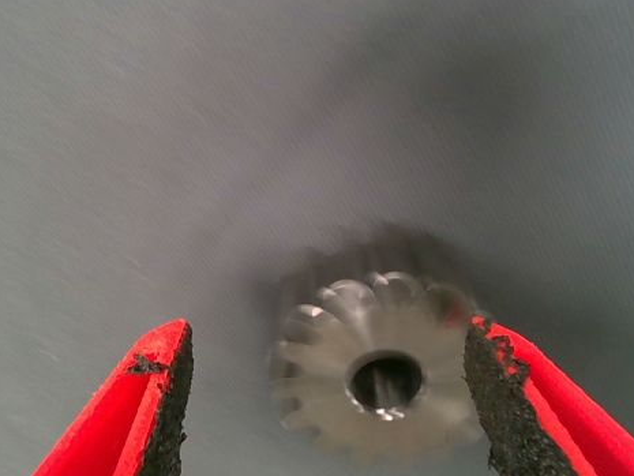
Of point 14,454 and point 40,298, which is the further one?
point 14,454

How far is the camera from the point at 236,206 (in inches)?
5.01

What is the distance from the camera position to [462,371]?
0.381 ft

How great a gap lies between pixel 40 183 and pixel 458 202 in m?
0.103

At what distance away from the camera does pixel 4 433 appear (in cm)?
16.2

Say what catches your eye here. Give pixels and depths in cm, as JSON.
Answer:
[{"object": "larger gear", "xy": [381, 367], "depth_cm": 11.9}]

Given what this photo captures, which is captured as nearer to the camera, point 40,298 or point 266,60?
point 266,60

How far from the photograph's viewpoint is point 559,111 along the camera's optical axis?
0.387 feet

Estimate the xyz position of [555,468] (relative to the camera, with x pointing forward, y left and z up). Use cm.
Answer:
(7.0, -3.0, -2.9)

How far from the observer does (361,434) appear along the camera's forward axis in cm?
12.3

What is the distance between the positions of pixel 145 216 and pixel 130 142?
0.063 feet

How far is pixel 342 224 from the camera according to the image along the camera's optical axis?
0.129m

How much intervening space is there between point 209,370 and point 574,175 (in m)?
0.107

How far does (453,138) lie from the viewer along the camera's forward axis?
120 millimetres

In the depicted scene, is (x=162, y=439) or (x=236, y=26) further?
(x=236, y=26)

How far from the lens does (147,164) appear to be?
0.123 meters

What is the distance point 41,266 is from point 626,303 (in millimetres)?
152

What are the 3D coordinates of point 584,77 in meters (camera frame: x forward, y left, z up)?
(0.115, -0.059, 0.035)
